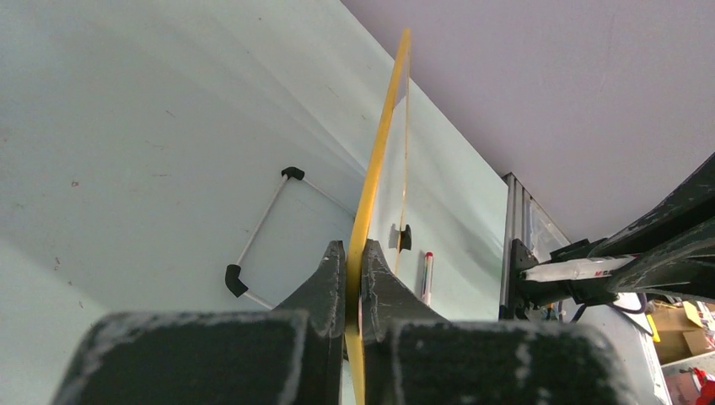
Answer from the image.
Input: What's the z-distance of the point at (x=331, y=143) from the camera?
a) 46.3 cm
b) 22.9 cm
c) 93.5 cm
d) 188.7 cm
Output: a) 46.3 cm
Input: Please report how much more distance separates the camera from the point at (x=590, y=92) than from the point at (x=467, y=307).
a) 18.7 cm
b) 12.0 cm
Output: a) 18.7 cm
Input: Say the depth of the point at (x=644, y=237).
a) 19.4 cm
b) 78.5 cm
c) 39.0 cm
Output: a) 19.4 cm
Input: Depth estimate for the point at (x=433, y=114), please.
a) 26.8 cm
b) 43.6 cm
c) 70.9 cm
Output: c) 70.9 cm
